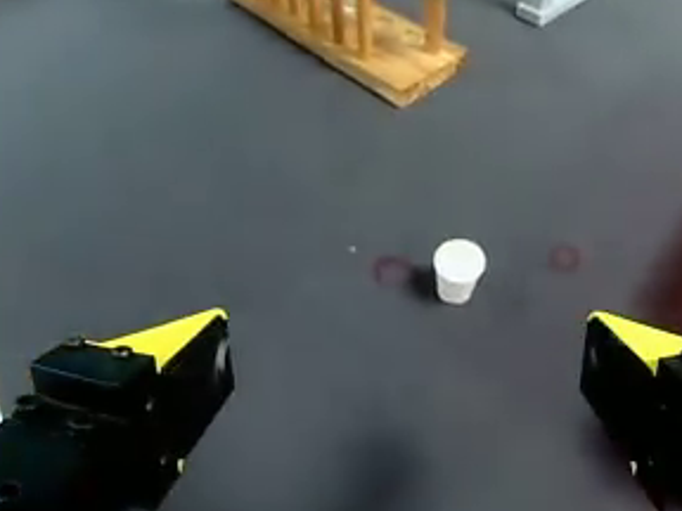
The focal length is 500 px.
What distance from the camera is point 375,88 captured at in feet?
1.043

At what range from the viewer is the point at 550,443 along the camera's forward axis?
0.603 feet

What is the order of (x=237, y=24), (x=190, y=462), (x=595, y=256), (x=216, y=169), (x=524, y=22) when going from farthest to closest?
1. (x=237, y=24)
2. (x=524, y=22)
3. (x=216, y=169)
4. (x=595, y=256)
5. (x=190, y=462)

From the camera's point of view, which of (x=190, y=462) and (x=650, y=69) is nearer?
(x=190, y=462)

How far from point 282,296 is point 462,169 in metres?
0.123

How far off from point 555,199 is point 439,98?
0.109 m

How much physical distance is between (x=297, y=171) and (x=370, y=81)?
0.086 meters

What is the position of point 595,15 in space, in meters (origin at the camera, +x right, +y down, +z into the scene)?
(0.219, -0.202, 0.354)

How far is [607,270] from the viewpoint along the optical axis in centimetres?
22.3

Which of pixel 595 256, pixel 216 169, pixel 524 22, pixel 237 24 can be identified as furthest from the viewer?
pixel 237 24

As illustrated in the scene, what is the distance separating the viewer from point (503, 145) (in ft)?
0.919

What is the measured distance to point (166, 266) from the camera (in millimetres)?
260

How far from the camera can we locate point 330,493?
0.187m

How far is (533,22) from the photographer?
1.151 ft

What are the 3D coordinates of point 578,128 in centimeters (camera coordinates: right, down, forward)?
(14.8, -7.5, 28.0)

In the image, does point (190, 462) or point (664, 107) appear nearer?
point (190, 462)

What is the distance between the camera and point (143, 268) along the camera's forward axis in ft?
0.854

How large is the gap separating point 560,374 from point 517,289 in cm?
4.7

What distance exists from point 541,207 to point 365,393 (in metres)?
0.135

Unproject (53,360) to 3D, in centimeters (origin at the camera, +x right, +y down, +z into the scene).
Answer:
(-4.8, 2.0, 7.2)

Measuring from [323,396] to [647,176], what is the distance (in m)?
0.216

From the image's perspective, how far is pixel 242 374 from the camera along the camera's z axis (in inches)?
8.72

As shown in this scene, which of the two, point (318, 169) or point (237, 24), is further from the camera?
point (237, 24)
